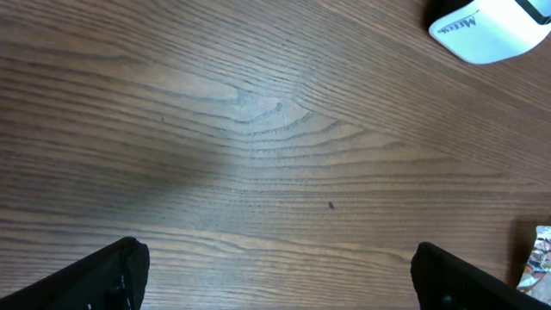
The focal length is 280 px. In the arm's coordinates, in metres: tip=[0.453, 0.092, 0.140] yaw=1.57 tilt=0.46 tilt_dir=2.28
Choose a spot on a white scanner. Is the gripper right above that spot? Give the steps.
White scanner: at (488, 30)
Going straight down, the gripper lands at: (213, 168)
Offset right in the picture: about 0.239 m
Offset up in the picture: about 0.121 m
Picture right, in the arm's axes = (cos(yaw), sin(yaw)) = (cos(1.57), sin(1.57)) = (0.001, 1.000)
Picture up, in the arm's axes = (-sin(yaw), cos(yaw)) = (-1.000, 0.001)
Move = offset right * picture right + offset up * picture up = 0.239 * (0.001, 1.000) + 0.121 * (-1.000, 0.001) = (-0.121, 0.239) m
Target = tip + move = (0.453, 0.092) + (-0.121, 0.239) = (0.332, 0.331) m
Distance to move = sqrt((-0.121)^2 + 0.239^2) = 0.268 m
Lined up (within 0.02 m)? 0.268 >= 0.02, so no
